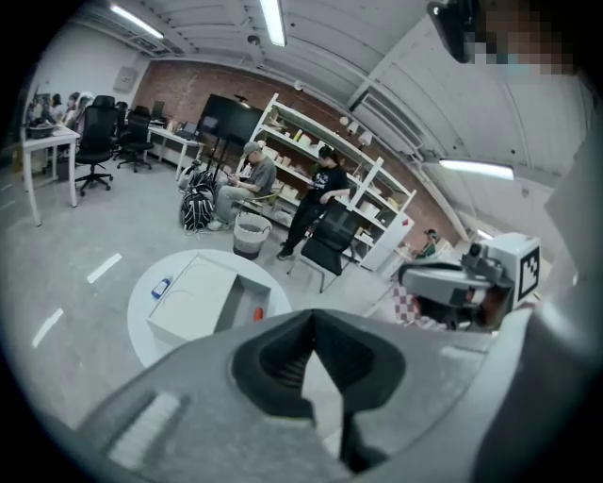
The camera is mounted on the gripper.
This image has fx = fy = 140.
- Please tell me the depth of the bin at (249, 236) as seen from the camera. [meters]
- 1.317 meters from the camera.
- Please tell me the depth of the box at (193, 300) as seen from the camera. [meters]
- 0.274 meters from the camera.
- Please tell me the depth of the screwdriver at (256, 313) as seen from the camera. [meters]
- 0.390 meters from the camera.
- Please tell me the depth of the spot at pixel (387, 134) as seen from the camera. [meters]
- 2.075 meters from the camera.
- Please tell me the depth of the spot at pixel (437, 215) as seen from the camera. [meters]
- 3.313 meters from the camera.
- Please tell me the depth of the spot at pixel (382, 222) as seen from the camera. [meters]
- 2.713 meters from the camera.
